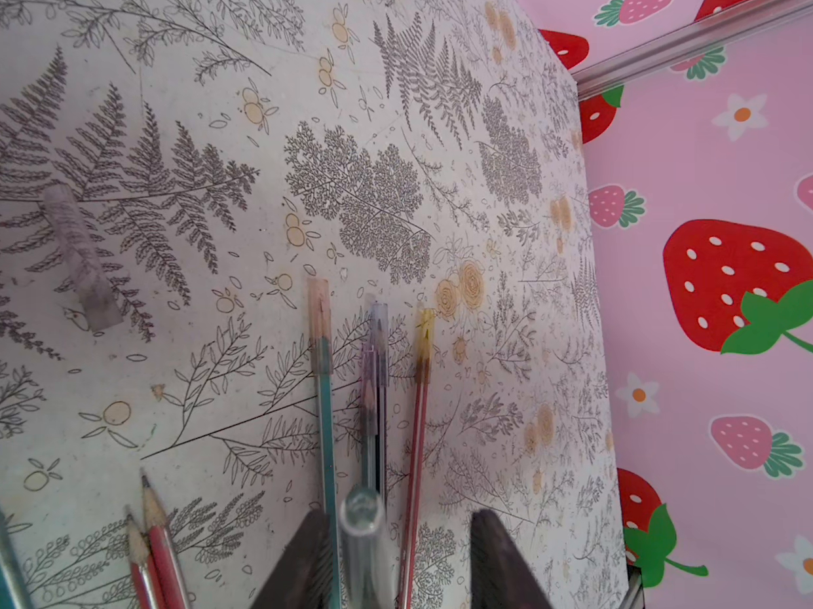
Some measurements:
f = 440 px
Relative to the jaws, the side-to-side position of the red pencil seen at [153, 513] is 9 centimeters left.
Measured from the camera, the red pencil seen at [153, 513] is 16 centimeters away.
